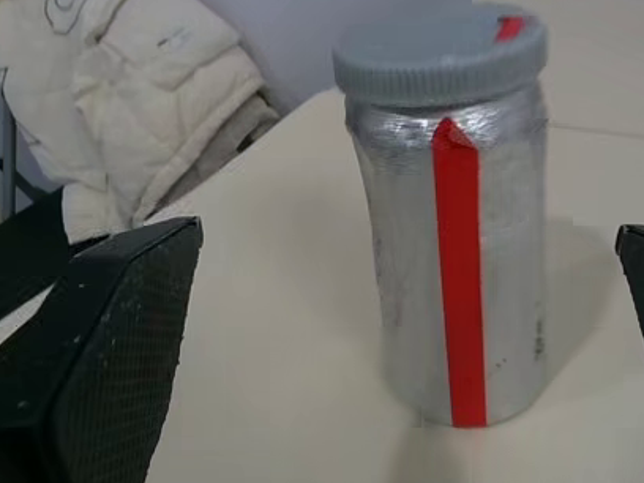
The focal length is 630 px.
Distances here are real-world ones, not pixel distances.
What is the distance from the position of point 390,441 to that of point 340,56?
0.356ft

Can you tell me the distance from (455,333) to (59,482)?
0.13m

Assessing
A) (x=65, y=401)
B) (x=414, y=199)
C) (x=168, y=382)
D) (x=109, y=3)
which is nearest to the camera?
(x=65, y=401)

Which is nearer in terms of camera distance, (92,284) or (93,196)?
(92,284)

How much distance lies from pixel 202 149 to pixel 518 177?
30.83 inches

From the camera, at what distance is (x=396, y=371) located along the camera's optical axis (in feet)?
0.64

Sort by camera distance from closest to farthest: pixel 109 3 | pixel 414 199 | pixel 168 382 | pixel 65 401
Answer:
pixel 65 401
pixel 168 382
pixel 414 199
pixel 109 3

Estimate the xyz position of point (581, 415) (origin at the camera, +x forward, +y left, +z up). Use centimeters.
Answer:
(17.3, -7.3, -4.9)

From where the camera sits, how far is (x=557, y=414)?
175 mm

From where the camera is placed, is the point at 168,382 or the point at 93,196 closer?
the point at 168,382

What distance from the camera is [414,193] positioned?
0.514ft

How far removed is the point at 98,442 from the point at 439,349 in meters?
0.13

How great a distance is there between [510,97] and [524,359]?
0.08 m

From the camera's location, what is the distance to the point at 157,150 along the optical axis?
0.88 metres

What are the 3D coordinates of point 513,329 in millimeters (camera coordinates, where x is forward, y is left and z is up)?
(176, -55, -25)

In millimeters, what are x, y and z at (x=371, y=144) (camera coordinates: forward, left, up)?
(158, -13, 25)

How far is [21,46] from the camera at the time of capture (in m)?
1.01

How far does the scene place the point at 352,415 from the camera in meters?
0.19

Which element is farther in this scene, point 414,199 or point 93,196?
point 93,196

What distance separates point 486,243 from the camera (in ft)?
0.53

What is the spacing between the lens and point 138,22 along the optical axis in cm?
93.6

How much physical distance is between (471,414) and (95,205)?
921mm

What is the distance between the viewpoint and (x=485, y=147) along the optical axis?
14.8 cm
